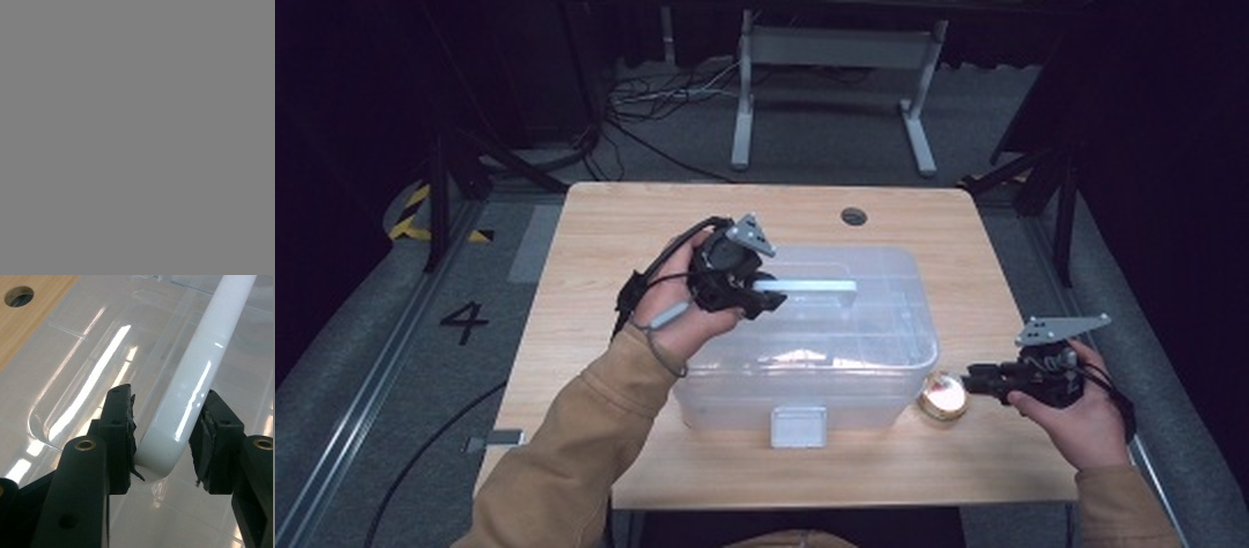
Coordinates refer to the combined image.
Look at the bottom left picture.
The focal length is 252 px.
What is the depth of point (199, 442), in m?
0.097
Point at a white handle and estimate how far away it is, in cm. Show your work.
Position in the image: (197, 368)
Endpoints: (181, 362), (213, 377)
Span in the image = √((213 − 181)² + (377 − 362)²) = 35 px
Actual span ≈ 1.4 cm
Distance from the camera = focal length × actual span ÷ span in the image = 252 × 1.4 ÷ 35 = 10.1 cm
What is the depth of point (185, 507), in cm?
27.1
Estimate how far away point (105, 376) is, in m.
0.343
